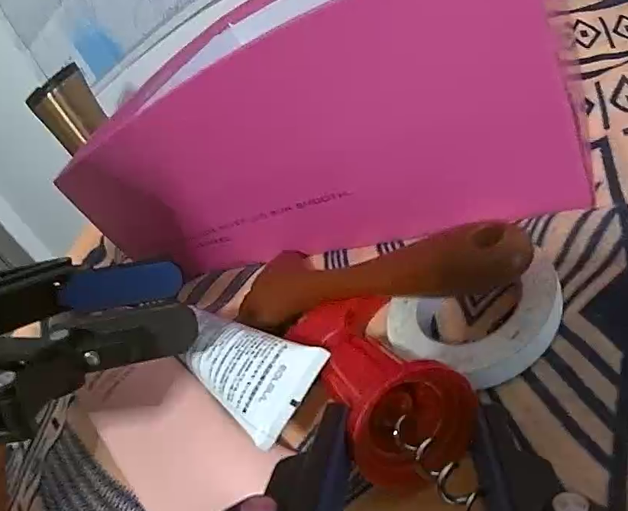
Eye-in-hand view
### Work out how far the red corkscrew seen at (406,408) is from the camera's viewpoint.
11.6 cm

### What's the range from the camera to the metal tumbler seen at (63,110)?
52.3 cm

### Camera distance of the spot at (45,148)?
94.5 cm

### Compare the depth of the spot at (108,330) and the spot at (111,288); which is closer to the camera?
The spot at (108,330)

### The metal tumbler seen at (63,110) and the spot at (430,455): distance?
59.4 cm

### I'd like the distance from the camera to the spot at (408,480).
11.5 cm

